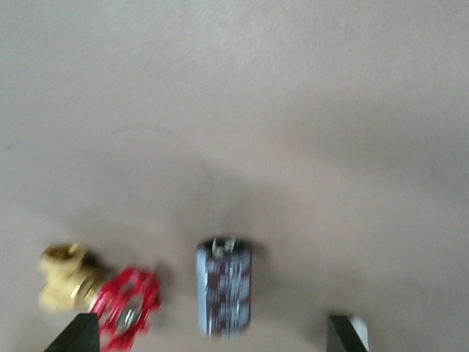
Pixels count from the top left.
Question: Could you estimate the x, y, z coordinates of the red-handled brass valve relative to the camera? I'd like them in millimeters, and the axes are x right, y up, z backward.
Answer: -69, -56, -198

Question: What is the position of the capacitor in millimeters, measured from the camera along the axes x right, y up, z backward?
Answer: -6, -50, -200

